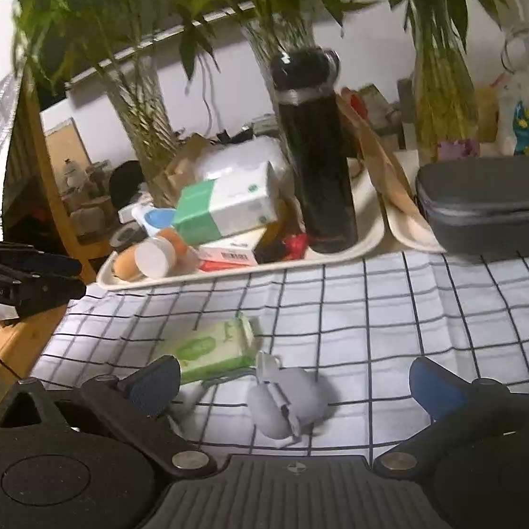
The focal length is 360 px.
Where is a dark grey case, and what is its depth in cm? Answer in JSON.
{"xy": [507, 204], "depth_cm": 29.6}
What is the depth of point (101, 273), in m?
0.504
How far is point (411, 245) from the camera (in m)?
0.393
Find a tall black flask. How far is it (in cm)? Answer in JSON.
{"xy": [305, 76], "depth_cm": 30.6}
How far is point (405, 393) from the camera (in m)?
0.261
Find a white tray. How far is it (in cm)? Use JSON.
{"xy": [370, 225], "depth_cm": 44.6}
